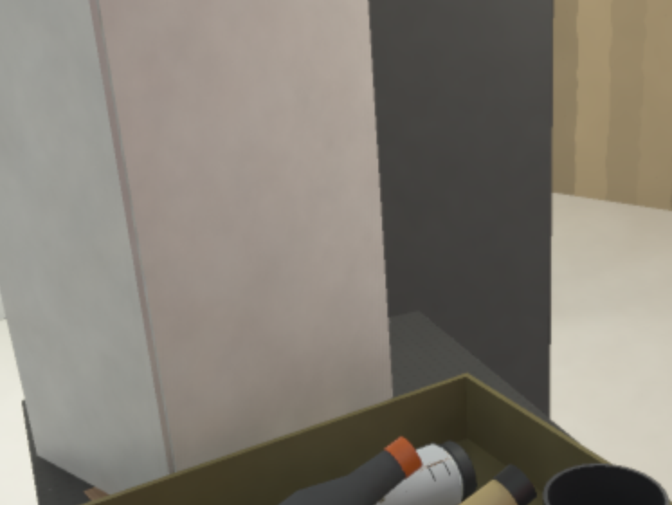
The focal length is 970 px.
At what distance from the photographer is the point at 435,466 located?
0.842m

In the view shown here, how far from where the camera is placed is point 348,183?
0.969 meters

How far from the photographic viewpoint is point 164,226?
0.810m

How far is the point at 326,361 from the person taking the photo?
0.992 metres

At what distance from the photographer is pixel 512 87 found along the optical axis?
160.9 cm

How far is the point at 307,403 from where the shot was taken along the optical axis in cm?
98.1

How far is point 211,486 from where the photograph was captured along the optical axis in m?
0.858

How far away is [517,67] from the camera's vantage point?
5.245 ft

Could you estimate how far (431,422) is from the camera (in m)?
0.962
